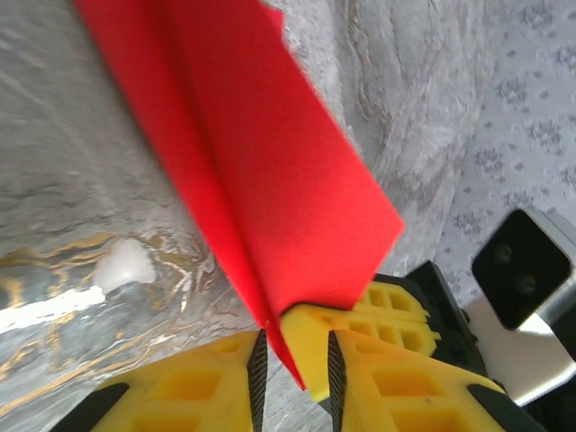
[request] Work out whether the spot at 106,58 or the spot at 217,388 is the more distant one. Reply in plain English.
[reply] Between the spot at 217,388 and the spot at 106,58, the one that lies farther from the camera is the spot at 106,58.
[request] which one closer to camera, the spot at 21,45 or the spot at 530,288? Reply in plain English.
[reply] Looking at the spot at 21,45 and the spot at 530,288, the camera sits closer to the spot at 21,45.
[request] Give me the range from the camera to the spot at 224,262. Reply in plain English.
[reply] Relative to the camera, the spot at 224,262 sits at a depth of 13.7cm.
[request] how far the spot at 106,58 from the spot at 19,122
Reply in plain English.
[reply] The distance separating the spot at 106,58 and the spot at 19,122 is roughly 2.5cm.
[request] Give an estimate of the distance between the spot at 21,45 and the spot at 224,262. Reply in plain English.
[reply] Measured in 3D, the distance from the spot at 21,45 to the spot at 224,262 is 8.9cm.
